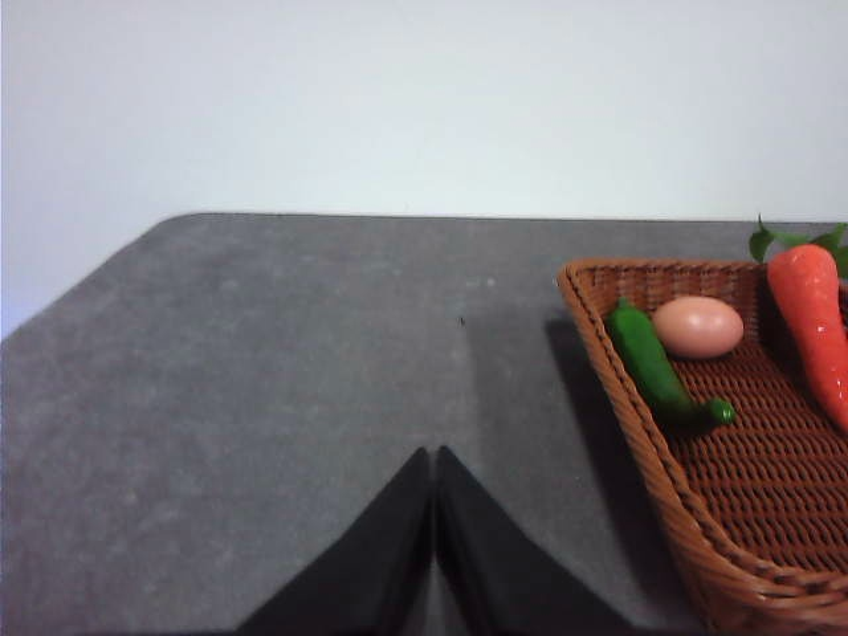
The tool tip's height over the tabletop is 0.143 m.
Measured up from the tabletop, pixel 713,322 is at 0.045 m.
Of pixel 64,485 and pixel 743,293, pixel 743,293 is higher.
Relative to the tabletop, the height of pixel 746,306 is 0.035 m.
